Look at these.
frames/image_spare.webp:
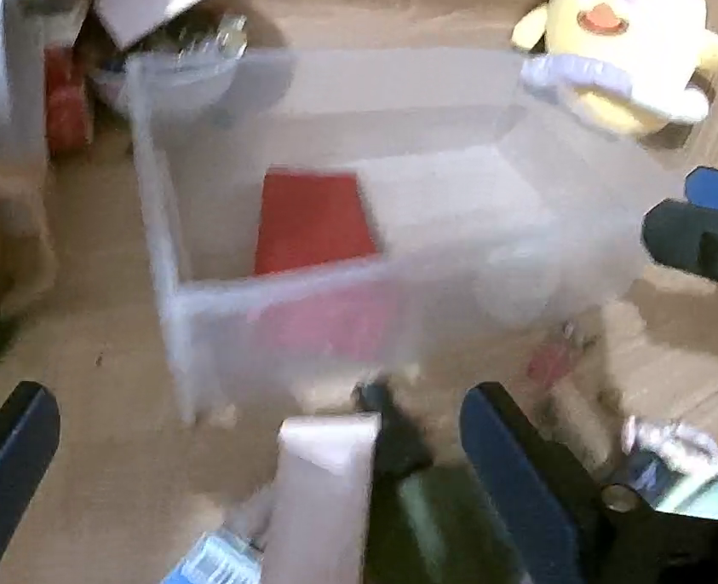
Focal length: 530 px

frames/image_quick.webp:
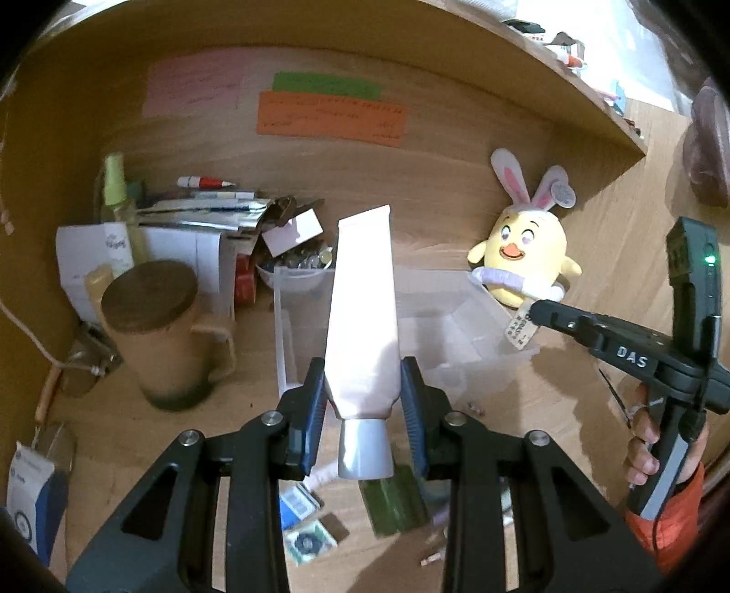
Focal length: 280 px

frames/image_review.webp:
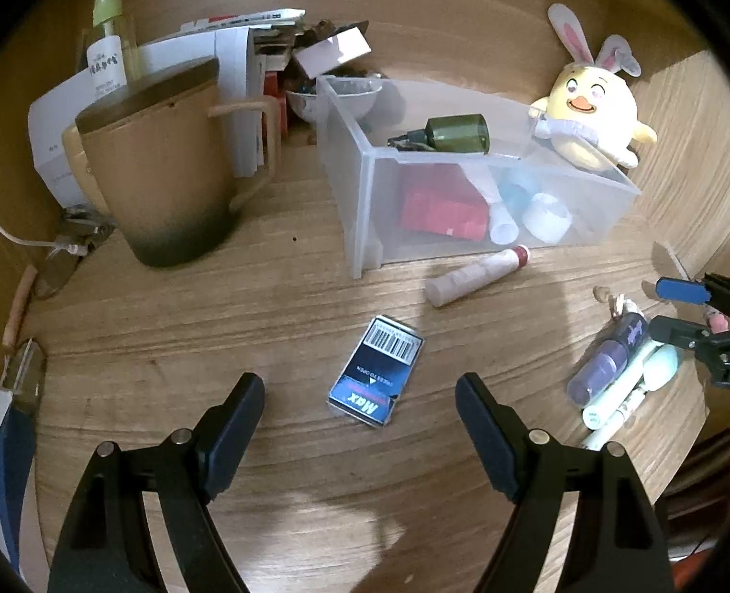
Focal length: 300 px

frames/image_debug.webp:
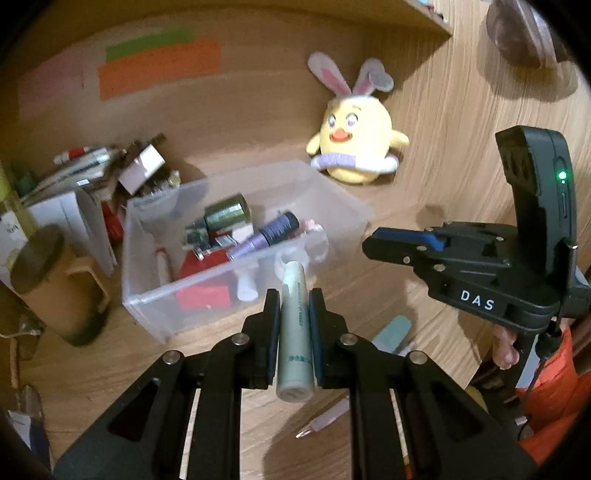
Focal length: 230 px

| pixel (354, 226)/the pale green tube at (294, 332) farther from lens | pixel (354, 226) |
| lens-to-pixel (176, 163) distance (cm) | 35 |
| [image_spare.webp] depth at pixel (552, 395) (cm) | 21 |
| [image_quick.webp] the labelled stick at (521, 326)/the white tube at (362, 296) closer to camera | white tube |
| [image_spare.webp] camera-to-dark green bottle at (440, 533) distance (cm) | 15 |
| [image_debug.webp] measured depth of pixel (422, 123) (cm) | 34 |
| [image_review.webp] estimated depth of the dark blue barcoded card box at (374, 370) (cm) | 13 |
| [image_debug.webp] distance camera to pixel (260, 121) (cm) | 39 |
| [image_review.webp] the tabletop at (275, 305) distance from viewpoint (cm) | 15 |
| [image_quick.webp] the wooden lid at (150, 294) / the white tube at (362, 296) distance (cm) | 16 |
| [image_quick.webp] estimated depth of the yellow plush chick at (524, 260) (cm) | 39 |
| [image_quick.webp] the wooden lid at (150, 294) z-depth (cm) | 17 |
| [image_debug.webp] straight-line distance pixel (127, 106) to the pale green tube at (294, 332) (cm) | 39 |
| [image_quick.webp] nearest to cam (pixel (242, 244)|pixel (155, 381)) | pixel (155, 381) |
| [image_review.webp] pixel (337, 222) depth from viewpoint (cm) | 20 |
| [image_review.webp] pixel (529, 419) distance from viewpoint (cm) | 12 |
